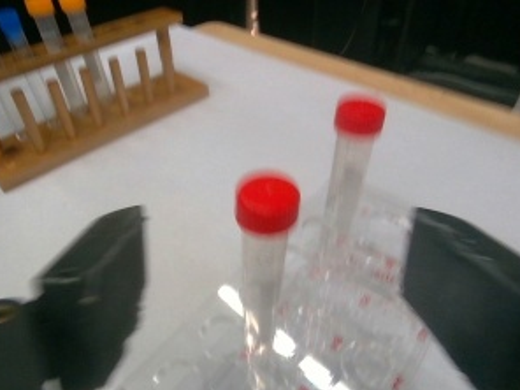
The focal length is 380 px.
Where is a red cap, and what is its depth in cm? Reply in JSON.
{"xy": [266, 208], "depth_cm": 11.7}
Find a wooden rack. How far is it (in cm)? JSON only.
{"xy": [16, 158], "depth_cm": 34.3}
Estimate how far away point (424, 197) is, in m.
0.305
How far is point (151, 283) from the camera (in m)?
0.255
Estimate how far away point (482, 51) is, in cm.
187.7
